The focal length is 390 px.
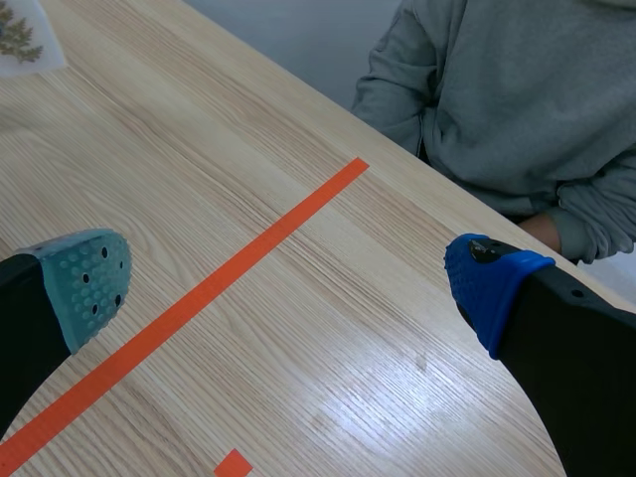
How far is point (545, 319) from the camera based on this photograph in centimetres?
7.8

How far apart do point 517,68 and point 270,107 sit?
329 millimetres

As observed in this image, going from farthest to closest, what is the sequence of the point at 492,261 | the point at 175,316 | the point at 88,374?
1. the point at 175,316
2. the point at 88,374
3. the point at 492,261

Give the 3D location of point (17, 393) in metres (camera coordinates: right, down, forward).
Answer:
(-0.063, 0.032, 0.079)

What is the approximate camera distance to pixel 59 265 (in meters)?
0.085

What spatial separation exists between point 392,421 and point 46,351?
28.5 cm

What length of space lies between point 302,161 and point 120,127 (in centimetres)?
20.7

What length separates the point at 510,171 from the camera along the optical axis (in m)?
0.624

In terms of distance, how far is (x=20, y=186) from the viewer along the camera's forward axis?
0.363 m

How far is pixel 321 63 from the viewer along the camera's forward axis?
0.940 metres

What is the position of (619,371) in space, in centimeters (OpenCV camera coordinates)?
(4.8, 2.2, 6.2)

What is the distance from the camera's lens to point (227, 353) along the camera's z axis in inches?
12.45

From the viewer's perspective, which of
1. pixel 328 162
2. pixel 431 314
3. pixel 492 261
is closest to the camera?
pixel 492 261

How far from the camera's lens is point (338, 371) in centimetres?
32.7

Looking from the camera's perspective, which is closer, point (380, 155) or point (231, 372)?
point (231, 372)

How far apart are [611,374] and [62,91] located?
55.2cm

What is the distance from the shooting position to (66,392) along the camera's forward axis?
10.85 inches

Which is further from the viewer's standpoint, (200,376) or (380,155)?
(380,155)

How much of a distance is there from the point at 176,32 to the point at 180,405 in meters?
0.508

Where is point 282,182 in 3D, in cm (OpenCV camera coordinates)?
(-4.6, -6.1, 43.2)

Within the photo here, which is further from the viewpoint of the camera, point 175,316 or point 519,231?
point 519,231

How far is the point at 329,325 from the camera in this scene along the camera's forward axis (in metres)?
0.348

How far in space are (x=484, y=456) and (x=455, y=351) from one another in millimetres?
87
